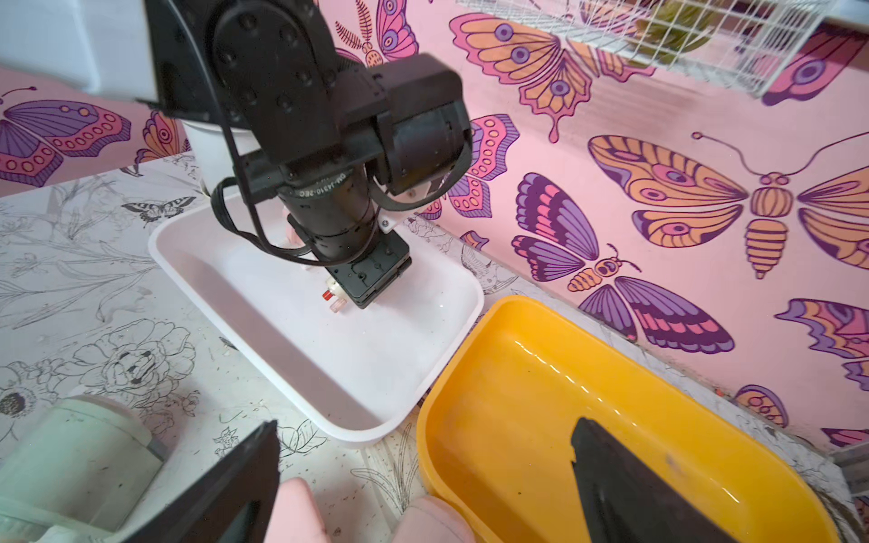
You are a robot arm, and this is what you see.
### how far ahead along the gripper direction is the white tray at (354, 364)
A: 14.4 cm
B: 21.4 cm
B

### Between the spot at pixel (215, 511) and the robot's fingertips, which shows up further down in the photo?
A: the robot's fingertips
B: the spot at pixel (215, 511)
B

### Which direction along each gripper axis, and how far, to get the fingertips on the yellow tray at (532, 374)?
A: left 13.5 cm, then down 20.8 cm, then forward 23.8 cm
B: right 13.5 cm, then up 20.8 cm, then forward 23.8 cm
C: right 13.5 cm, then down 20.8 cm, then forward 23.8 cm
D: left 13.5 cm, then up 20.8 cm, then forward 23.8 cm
C

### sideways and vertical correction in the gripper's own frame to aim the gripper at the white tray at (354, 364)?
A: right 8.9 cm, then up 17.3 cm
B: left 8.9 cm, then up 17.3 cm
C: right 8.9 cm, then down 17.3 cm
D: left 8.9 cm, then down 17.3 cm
D

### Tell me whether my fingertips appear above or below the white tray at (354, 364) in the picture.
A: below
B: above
A

